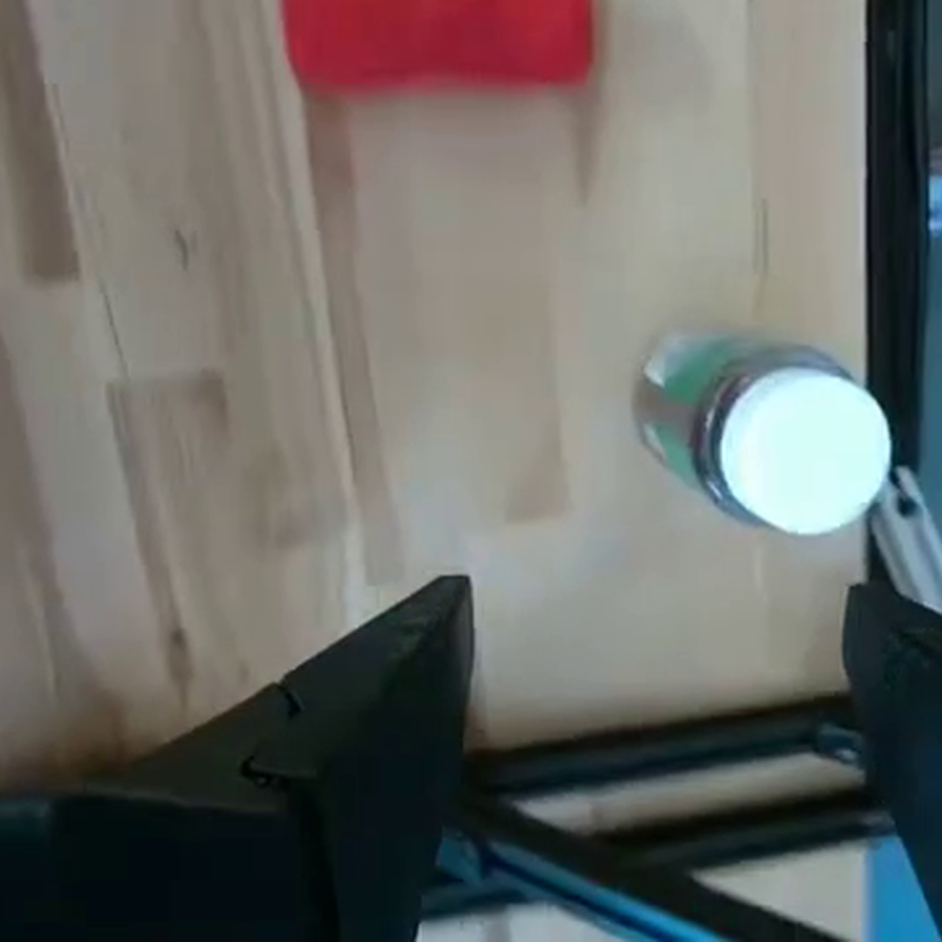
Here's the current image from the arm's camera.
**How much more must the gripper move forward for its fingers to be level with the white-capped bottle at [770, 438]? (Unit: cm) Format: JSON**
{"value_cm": 15.5}

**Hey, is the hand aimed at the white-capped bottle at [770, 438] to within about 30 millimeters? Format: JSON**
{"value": false}

